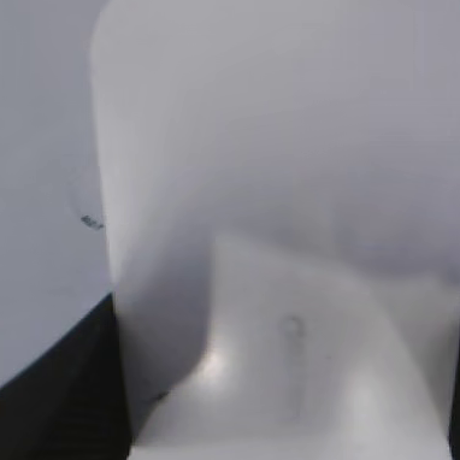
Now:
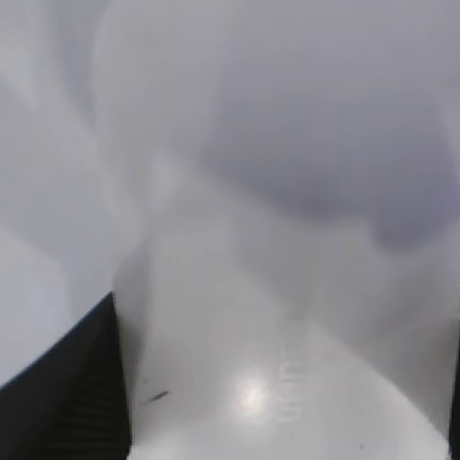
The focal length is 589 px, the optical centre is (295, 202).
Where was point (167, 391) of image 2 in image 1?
moved
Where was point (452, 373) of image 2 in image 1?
on the gripper
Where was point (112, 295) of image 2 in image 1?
on the gripper
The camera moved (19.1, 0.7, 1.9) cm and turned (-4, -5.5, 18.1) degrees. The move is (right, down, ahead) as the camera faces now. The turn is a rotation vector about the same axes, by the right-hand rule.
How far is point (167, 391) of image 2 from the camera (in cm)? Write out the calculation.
Match in image 1: it moved, so can't triangulate
Depth: about 11.3 cm
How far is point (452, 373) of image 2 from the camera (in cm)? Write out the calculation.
Match in image 1: it moves with the camera, so can't triangulate
Depth: about 10.8 cm
